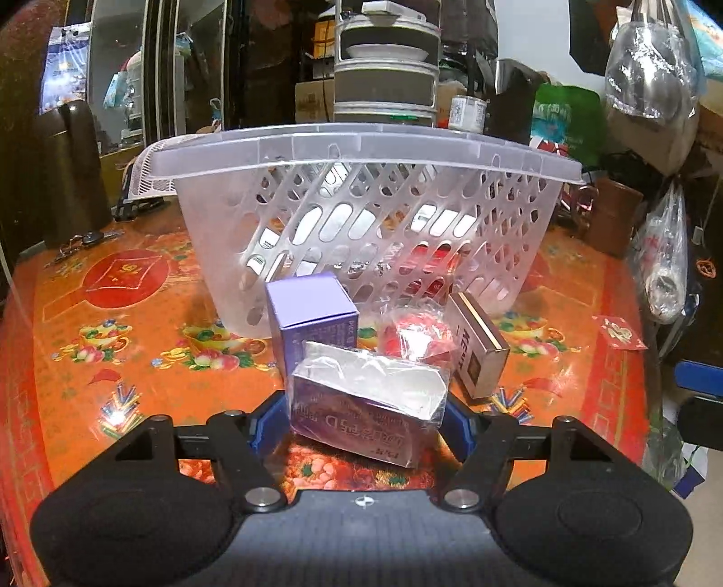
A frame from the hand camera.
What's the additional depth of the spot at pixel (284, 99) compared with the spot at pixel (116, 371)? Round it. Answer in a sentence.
Depth-wise, the spot at pixel (284, 99) exceeds the spot at pixel (116, 371) by 102cm.
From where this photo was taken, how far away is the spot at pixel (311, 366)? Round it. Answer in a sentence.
The spot at pixel (311, 366) has a depth from the camera of 13cm.
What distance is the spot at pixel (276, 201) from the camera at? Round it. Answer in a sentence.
The z-distance from the camera to the spot at pixel (276, 201) is 16cm.
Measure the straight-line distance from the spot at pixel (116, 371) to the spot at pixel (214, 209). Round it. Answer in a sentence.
The spot at pixel (116, 371) and the spot at pixel (214, 209) sit about 14cm from each other.
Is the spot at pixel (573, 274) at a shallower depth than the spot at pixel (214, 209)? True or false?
false
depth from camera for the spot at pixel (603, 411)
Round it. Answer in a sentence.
Along the camera's viewing axis, the spot at pixel (603, 411) is 17cm out.
